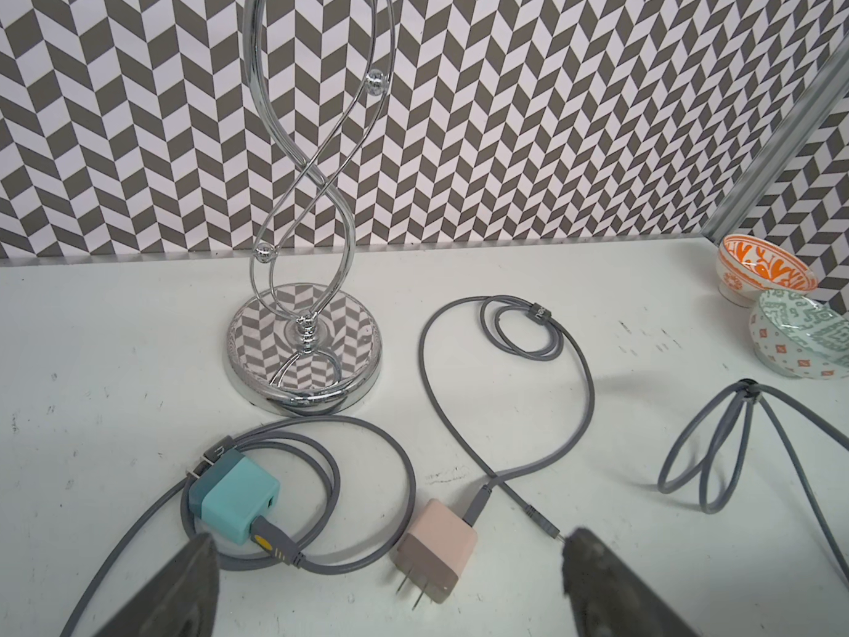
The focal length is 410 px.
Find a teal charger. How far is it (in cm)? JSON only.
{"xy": [234, 490], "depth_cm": 28.6}
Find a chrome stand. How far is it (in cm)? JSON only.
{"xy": [304, 334], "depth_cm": 39.0}
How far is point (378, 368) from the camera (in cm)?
39.9
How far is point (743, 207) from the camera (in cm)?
66.0
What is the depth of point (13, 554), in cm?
26.5
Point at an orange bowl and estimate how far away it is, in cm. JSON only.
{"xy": [772, 262], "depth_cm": 56.7}
